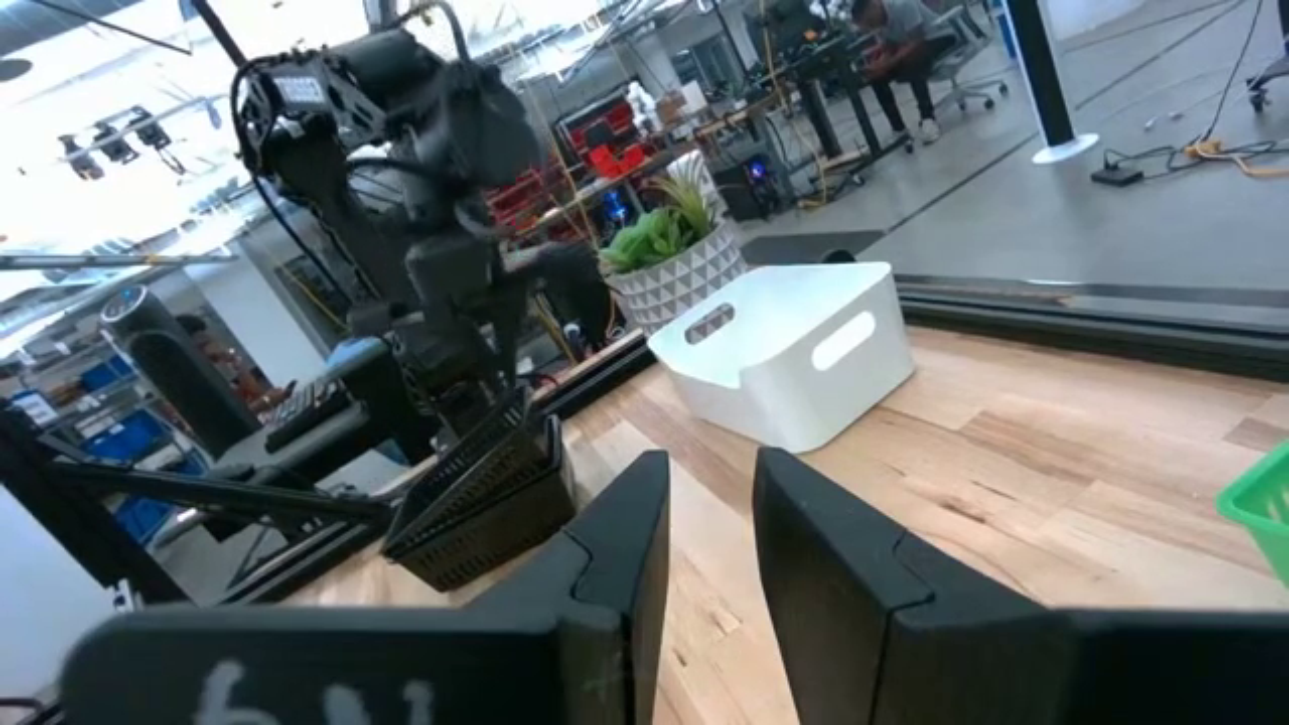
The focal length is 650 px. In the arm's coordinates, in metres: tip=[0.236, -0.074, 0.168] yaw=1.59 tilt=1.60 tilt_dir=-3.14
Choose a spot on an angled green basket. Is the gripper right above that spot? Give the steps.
Angled green basket: pixel (1255, 496)
Spot straight below the gripper: below the image
Error right in the image ≈ 0.144 m
Error up in the image ≈ 0.092 m
Image right, in the arm's axes = (cos(yaw), sin(yaw)) = (cos(1.59), sin(1.59)) = (-0.019, 1.000)
Image up, in the arm's axes = (-sin(yaw), cos(yaw)) = (-1.000, -0.019)
Move = error right * image right + error up * image up = 0.144 * (-0.019, 1.000) + 0.092 * (-1.000, -0.019) = (-0.095, 0.142) m
Goal = tip + move = (0.236, -0.074) + (-0.095, 0.142) = (0.141, 0.068) m
Length of the move = sqrt((-0.095)^2 + 0.142^2) = 0.171 m
Lined up (within 0.02 m)? 0.171 >= 0.02, so no
